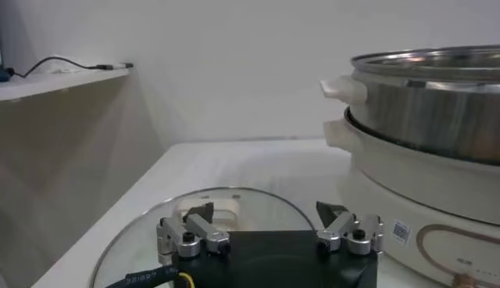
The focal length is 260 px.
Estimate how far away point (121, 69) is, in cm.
64.8
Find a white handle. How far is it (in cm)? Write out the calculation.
Pixel: (344, 89)
Opposite edges: (322, 90), (366, 90)
Apparent size = 366 − 322 = 44 px
True size ≈ 4.8 cm
Depth = focal length × true size ÷ apparent size = 260 × 4.8 ÷ 44 = 28.4 cm
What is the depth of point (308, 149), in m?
0.64
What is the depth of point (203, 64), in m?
0.67
